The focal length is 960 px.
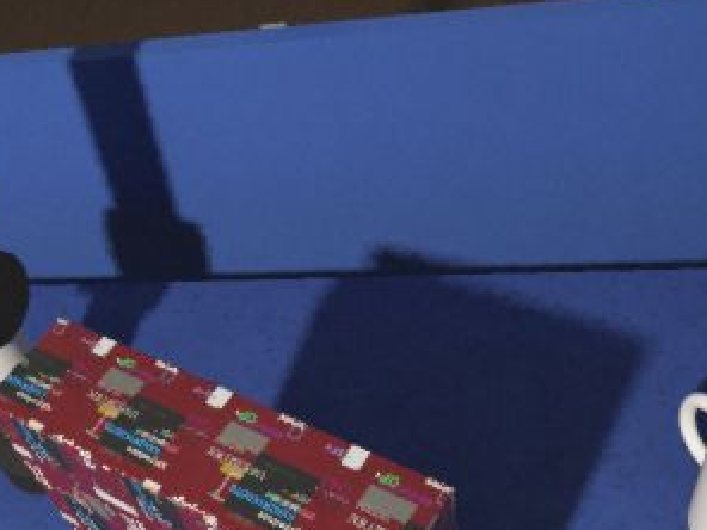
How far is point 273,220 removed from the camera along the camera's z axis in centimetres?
89.8

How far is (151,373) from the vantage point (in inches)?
15.83

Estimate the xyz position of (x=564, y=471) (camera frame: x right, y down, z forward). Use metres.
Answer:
(0.147, 0.146, 0.686)

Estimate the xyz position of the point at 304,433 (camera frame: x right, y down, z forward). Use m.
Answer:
(-0.019, 0.066, 0.372)

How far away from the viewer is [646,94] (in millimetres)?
773

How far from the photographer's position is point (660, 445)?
2.272 feet

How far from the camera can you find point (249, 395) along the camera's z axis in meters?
0.764

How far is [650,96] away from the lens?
77.4cm

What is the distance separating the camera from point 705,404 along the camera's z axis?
62.3 centimetres

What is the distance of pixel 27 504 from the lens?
0.714m

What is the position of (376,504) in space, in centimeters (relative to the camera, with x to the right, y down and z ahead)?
(0.8, 8.8, 34.6)

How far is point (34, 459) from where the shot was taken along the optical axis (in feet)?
1.394
